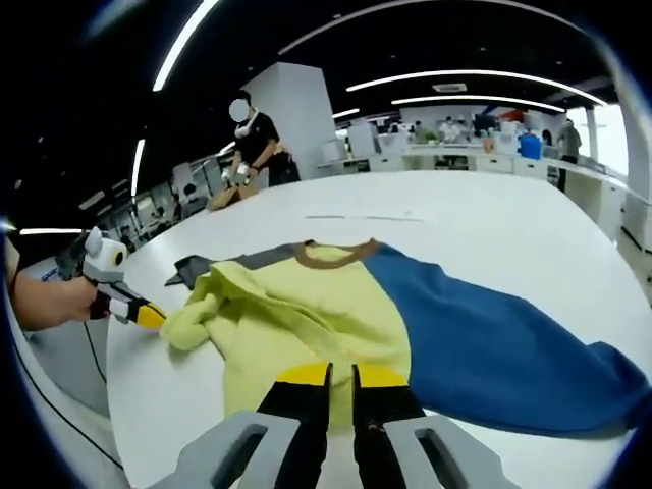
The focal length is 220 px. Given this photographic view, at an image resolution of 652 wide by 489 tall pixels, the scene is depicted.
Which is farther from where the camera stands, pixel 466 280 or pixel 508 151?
pixel 508 151

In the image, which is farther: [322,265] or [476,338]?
[322,265]

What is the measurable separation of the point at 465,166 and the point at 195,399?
5.171m

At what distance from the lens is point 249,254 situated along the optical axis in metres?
0.406

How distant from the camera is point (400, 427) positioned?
1.97 inches

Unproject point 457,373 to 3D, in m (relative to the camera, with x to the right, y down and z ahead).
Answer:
(0.086, 0.080, 0.122)

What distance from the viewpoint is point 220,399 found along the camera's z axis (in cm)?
13.8

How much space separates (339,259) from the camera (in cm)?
29.9

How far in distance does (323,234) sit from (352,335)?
0.871ft

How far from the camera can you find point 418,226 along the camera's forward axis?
1.170 feet

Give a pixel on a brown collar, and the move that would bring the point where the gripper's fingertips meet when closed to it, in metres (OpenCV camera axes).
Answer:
[331,253], offset (-0.019, -0.066, 0.192)

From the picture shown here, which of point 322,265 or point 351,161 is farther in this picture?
point 351,161

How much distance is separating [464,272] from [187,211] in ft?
10.691

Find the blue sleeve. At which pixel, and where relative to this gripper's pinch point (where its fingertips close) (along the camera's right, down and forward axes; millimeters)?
(489, 350), offset (107, 15, -1)

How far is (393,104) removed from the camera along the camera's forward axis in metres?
4.353

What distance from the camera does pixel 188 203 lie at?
99.15 inches

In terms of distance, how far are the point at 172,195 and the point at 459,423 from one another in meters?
5.949

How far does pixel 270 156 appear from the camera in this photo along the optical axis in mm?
1471

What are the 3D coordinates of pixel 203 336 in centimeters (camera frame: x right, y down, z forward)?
(-15.5, 8.8, 20.5)
